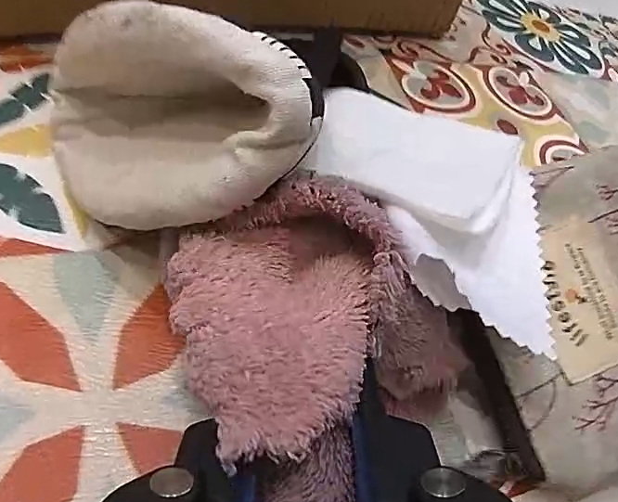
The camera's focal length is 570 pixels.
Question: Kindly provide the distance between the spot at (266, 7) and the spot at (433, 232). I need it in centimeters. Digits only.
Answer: 15.3

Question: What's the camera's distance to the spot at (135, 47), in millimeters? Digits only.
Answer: 122

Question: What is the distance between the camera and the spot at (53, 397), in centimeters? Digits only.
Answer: 13.5

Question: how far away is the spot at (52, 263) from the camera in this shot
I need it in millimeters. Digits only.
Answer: 158

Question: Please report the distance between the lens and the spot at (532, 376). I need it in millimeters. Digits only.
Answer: 148

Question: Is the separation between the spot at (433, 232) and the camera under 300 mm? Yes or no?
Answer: yes

